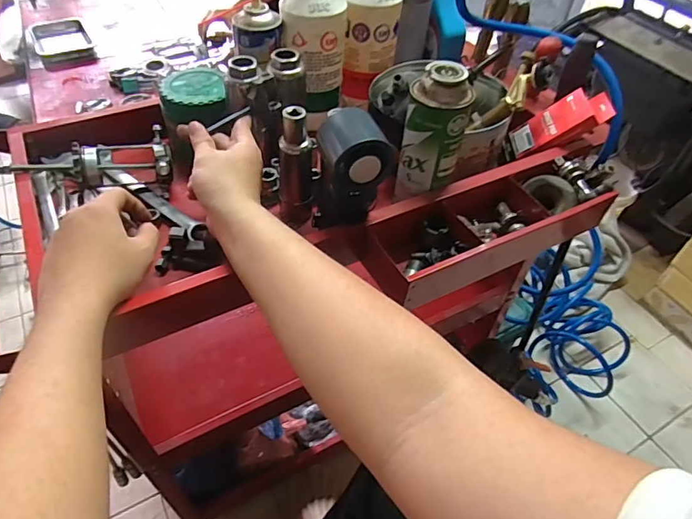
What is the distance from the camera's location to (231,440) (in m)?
0.93

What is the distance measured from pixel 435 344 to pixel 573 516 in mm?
125

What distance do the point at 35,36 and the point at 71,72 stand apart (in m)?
0.36

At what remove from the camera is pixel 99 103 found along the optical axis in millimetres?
1652

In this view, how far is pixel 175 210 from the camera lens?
1.889 feet

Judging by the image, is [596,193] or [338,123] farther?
[596,193]

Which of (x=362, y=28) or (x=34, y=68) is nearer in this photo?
(x=362, y=28)

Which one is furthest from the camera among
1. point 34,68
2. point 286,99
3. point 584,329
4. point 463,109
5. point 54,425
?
point 34,68

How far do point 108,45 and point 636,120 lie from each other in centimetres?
205.1

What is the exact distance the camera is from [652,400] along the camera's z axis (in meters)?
1.21

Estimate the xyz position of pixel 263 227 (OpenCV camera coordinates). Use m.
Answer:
(-0.073, -0.029, 0.415)

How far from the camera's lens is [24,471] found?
0.797 feet

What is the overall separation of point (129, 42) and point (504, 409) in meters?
2.29

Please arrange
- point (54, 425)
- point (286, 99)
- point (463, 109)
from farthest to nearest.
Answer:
point (286, 99) > point (463, 109) > point (54, 425)

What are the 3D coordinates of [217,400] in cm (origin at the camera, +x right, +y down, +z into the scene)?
(-20.0, 21.9, 73.8)

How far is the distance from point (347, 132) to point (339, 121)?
29 millimetres

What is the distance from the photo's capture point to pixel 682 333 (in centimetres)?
133.1

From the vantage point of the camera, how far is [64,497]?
0.805ft

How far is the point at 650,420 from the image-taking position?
1169mm

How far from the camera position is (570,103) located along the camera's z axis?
0.63 m

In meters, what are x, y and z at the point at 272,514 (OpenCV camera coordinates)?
(-0.148, 0.506, 0.954)

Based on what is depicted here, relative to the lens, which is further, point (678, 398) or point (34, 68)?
point (34, 68)

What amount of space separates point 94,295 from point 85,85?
1.79 meters
